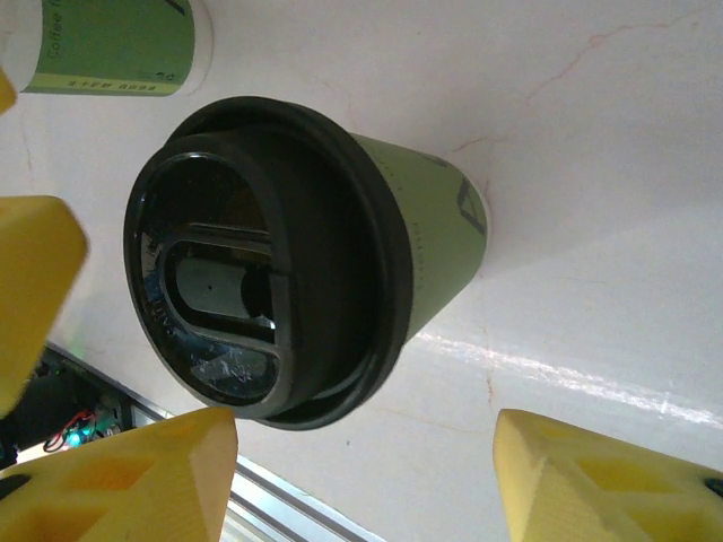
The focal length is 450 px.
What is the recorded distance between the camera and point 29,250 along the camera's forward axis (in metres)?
0.08

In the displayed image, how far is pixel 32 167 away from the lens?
0.44m

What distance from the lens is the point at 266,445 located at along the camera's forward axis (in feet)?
1.00

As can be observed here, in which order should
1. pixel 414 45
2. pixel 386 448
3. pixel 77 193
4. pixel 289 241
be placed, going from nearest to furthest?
pixel 289 241 → pixel 414 45 → pixel 386 448 → pixel 77 193

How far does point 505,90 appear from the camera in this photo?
0.17 meters

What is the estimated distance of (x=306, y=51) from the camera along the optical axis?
0.23 meters

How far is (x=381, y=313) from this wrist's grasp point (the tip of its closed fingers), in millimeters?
25

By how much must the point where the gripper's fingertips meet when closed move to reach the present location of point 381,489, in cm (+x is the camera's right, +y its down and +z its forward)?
(1.1, 9.2, 16.0)

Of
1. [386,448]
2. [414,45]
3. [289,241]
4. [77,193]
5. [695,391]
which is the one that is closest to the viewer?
[289,241]

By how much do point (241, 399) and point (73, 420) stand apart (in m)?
0.44

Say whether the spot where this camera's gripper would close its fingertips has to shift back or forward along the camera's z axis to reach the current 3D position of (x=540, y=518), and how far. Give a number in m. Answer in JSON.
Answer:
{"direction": "back", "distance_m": 0.022}

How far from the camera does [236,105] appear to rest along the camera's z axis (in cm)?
10.5

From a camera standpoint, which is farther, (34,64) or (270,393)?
(34,64)

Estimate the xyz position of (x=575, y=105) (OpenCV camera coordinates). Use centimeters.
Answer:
(8.0, -6.1, 16.3)

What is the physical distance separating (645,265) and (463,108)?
9.3cm

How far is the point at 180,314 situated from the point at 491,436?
16.0 cm

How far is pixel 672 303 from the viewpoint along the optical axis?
0.16 meters

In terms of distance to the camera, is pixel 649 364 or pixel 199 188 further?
pixel 649 364

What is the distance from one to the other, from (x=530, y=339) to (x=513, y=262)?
34 millimetres

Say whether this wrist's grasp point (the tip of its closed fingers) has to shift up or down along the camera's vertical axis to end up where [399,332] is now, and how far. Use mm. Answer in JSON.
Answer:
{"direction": "up", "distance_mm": 20}

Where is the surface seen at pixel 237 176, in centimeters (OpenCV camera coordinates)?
(-2.6, -2.0, 9.6)

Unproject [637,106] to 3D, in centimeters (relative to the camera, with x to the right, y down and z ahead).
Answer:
(9.7, -5.7, 15.2)

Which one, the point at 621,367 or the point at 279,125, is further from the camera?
the point at 621,367

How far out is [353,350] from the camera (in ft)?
0.32

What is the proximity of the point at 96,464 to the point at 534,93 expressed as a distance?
0.585 ft

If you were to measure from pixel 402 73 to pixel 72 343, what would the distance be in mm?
447

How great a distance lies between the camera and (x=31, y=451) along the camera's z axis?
441mm
